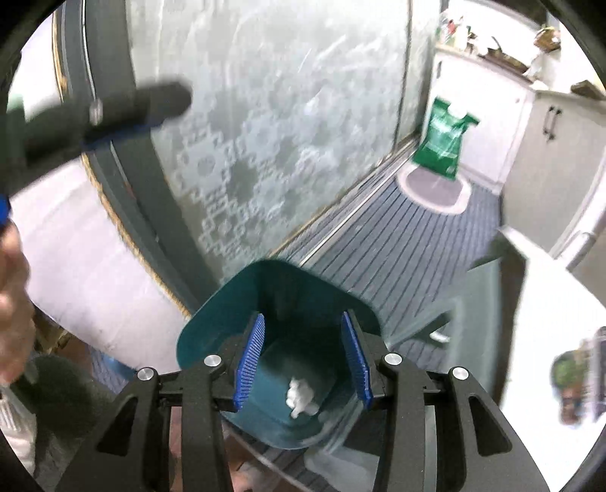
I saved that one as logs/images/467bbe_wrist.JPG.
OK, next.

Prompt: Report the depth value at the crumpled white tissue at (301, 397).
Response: 17.1in

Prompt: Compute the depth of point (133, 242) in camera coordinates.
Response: 8.8in

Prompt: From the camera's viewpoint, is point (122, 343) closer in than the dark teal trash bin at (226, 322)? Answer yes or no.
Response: yes

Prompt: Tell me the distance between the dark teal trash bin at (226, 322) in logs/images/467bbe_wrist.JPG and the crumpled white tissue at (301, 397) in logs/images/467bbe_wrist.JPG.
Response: 9.6in

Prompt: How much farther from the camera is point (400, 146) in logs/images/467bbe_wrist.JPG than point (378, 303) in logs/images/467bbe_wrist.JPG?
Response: 13.9in

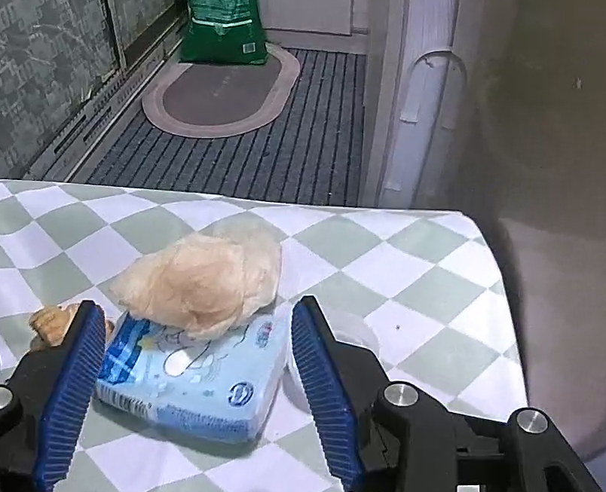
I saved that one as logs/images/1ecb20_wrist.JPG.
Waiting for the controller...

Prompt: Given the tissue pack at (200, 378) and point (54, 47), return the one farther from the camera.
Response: point (54, 47)

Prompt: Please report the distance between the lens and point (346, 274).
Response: 9.1in

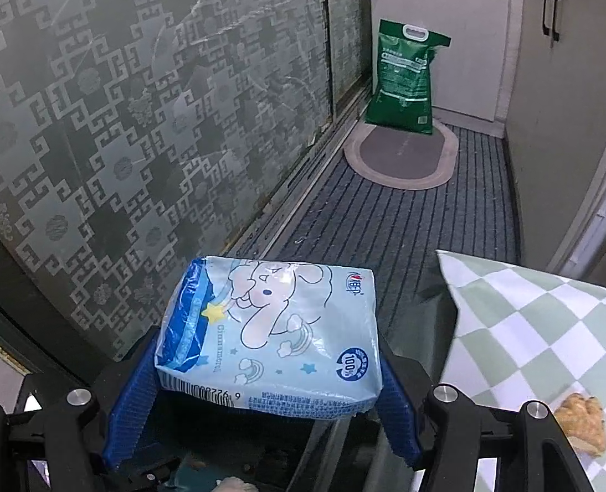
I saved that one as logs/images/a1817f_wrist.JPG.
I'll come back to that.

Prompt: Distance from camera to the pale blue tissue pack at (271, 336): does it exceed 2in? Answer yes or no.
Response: yes

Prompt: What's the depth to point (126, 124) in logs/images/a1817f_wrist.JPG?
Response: 13.4in

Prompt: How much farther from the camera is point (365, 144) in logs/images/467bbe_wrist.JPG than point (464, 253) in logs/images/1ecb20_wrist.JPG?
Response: 16.5in

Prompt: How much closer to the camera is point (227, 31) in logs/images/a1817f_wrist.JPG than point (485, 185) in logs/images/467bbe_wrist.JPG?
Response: 22.2in

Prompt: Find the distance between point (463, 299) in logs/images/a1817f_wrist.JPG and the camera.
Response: 6.4in

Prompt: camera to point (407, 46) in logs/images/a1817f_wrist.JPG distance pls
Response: 41.4in

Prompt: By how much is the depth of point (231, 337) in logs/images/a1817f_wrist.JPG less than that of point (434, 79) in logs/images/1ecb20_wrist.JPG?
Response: 15.5in

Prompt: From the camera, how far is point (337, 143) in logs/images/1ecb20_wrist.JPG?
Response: 41.8in

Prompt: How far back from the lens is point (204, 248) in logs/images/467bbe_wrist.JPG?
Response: 14.2in

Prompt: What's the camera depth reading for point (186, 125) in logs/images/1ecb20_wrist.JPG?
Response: 42.4in

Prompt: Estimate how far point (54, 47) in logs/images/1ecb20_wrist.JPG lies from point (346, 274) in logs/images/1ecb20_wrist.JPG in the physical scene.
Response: 32.4in

